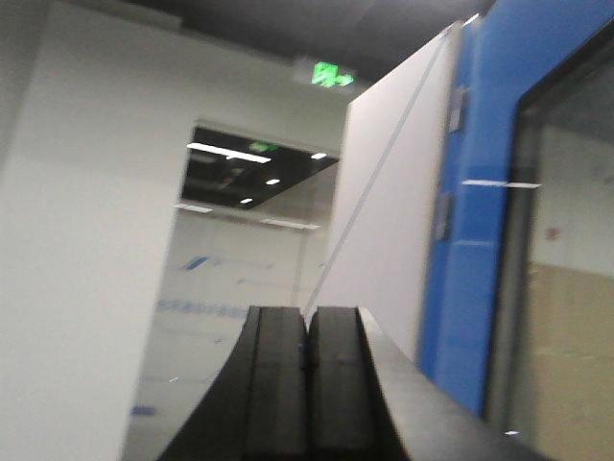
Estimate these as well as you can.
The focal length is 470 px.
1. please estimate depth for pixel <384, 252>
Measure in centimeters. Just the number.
117.3
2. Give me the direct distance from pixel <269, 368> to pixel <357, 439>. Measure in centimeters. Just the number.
2.2
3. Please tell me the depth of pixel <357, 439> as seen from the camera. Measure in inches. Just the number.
3.1
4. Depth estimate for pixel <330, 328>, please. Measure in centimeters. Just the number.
10.7
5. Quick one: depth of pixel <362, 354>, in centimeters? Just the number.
10.1
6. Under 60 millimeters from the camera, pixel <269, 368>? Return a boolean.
False
